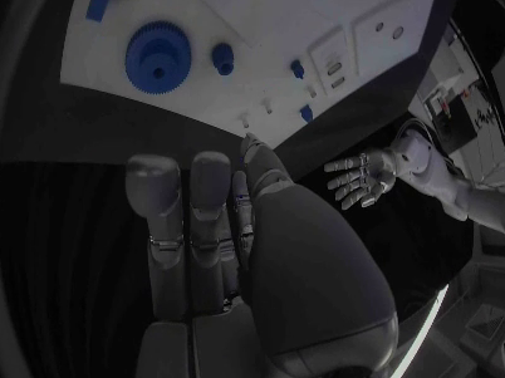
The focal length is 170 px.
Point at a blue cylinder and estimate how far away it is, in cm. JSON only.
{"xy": [222, 55], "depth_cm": 13.8}
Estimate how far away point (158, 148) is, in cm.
22.4
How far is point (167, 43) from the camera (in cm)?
10.1
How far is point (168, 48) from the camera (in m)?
0.10
